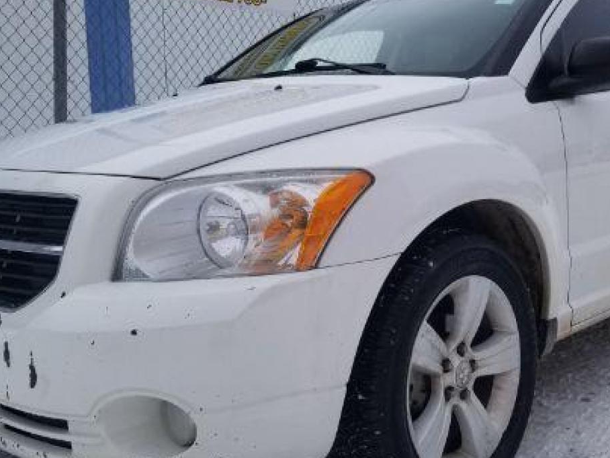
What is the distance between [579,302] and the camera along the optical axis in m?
2.42

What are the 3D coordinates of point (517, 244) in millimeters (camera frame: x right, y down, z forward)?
(646, 47, 2303)

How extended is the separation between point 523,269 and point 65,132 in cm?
143

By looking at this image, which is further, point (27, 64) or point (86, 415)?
point (27, 64)

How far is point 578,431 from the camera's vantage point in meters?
2.46

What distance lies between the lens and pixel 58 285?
1.67 m

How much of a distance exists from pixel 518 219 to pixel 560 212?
19 cm

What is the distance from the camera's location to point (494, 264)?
2.02 meters

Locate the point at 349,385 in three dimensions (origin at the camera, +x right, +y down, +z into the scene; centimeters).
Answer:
(10, 35, 176)

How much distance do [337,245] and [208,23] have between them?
5943 mm

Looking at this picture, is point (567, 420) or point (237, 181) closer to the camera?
point (237, 181)

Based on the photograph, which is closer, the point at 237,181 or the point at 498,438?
the point at 237,181

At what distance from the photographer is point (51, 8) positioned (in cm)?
636

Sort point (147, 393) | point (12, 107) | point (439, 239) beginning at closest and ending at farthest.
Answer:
point (147, 393) < point (439, 239) < point (12, 107)

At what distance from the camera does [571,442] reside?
7.81 feet

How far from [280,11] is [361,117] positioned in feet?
12.8

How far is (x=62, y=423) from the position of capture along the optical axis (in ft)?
5.56

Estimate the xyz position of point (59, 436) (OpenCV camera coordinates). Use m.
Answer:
(-0.52, 0.44, 1.70)

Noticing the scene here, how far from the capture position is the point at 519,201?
211 cm

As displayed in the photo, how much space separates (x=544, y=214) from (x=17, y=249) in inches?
55.4

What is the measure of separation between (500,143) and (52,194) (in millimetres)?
1182

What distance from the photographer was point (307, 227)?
1.64 m

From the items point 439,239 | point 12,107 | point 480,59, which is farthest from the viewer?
point 12,107
